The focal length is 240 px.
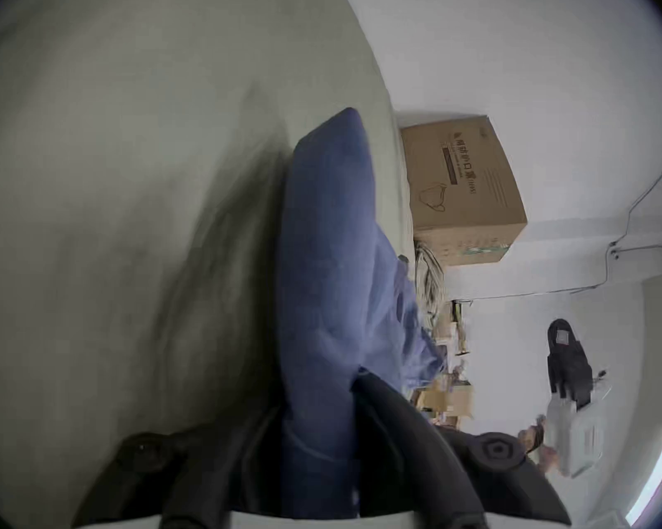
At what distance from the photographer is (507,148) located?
1030mm

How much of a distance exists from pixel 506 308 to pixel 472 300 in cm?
56.8

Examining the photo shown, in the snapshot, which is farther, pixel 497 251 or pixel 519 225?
pixel 497 251

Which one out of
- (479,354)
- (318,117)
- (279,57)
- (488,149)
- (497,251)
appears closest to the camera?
(279,57)

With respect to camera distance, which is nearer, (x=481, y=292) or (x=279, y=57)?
(x=279, y=57)

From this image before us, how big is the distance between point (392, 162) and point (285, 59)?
0.437 metres

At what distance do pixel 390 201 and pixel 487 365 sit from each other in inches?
135.68

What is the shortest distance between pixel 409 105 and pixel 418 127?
0.463 ft

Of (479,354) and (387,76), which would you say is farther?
(479,354)

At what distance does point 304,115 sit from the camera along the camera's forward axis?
0.447 feet

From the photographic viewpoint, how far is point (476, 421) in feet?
7.984

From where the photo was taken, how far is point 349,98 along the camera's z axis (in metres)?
0.238

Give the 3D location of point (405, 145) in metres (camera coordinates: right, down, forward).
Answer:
(0.373, -0.585, 1.027)

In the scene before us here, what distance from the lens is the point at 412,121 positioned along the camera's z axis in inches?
39.94

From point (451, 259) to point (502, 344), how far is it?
8.621ft

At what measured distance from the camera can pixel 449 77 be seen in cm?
71.4

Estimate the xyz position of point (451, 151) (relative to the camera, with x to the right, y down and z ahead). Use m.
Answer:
(0.561, -0.520, 0.919)

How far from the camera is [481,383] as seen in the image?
2608mm

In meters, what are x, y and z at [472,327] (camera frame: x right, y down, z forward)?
(2.048, 0.910, 2.957)

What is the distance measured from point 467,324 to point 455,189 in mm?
2842

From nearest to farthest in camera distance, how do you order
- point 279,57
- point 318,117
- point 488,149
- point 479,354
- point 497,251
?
1. point 279,57
2. point 318,117
3. point 488,149
4. point 497,251
5. point 479,354

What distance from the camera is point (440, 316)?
1.816 metres

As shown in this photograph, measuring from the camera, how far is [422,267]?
84.1cm
